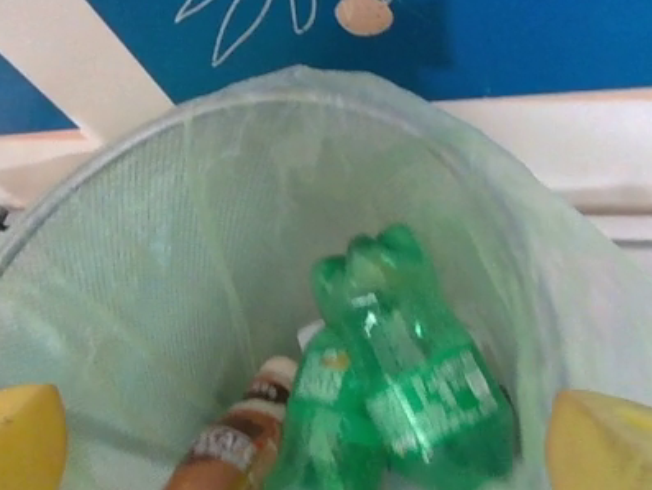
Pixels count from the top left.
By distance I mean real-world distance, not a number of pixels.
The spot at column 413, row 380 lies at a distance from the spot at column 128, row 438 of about 18.1 centimeters.
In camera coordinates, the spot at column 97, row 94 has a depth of 52.9 centimeters.
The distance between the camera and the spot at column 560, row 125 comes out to 44.1 centimeters.
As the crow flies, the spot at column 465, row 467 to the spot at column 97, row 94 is 41.3 centimeters.
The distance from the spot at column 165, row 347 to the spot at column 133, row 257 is 7.1 centimeters.
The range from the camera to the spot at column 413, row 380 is 29.8 centimeters.
